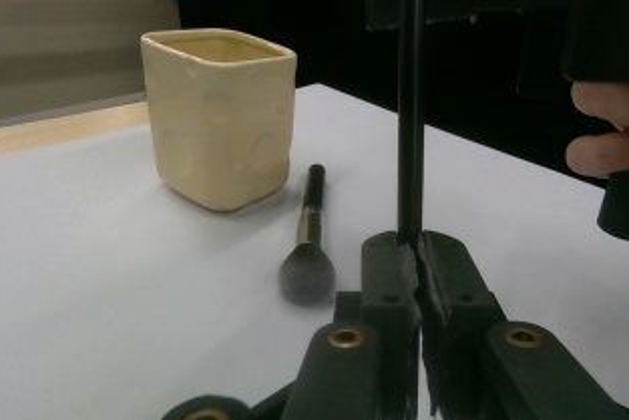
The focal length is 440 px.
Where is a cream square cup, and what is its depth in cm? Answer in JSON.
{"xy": [218, 73], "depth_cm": 25.4}
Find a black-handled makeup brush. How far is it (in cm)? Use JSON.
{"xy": [306, 270], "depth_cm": 24.7}
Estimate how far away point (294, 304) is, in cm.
25.6
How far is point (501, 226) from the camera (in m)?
0.374
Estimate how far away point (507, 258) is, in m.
0.336
